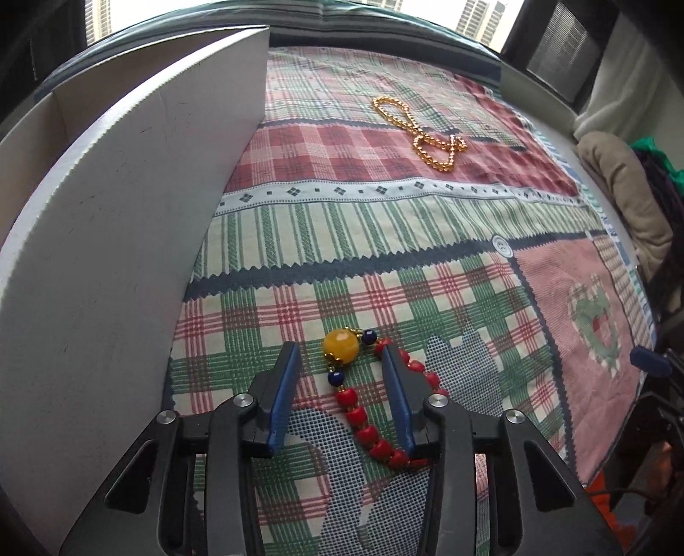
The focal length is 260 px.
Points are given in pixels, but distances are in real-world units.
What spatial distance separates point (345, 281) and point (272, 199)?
7.3 cm

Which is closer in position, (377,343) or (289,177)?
(377,343)

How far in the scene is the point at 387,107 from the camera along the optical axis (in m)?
0.27

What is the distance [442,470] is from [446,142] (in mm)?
294

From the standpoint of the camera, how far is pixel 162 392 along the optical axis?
0.320ft

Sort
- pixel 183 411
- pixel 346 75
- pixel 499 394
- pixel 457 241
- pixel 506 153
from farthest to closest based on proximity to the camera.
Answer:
pixel 346 75 > pixel 506 153 > pixel 457 241 > pixel 499 394 > pixel 183 411

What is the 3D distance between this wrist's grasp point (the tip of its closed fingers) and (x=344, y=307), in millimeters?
23

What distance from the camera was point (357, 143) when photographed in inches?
8.28

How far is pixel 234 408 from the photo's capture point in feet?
0.23

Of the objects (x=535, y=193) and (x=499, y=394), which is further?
(x=535, y=193)

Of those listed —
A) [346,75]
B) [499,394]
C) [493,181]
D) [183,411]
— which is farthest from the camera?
[346,75]

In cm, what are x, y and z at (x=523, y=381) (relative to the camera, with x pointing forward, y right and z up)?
(13.1, 11.7, -6.3)

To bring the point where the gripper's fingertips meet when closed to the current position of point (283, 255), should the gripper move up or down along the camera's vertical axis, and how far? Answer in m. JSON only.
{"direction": "up", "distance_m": 0.050}

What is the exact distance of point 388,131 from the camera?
234mm

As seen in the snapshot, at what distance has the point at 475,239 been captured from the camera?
17.6 centimetres

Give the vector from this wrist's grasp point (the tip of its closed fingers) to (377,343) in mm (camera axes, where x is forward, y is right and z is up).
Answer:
(-1, 19, 4)

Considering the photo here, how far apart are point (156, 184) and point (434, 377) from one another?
6.03 inches

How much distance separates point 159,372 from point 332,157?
0.19m

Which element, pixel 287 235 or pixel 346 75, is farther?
pixel 346 75

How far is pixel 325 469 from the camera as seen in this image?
0.10 metres

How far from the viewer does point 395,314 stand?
0.457 ft

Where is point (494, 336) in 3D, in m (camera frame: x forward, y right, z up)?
(0.144, 0.098, -0.034)

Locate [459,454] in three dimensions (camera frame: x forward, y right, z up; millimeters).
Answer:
(51, 30, -43)

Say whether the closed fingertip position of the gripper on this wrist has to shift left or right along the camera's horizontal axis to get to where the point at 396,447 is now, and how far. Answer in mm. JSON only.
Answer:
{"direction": "right", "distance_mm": 27}

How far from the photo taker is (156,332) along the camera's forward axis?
95 mm

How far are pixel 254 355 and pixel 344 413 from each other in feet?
0.16
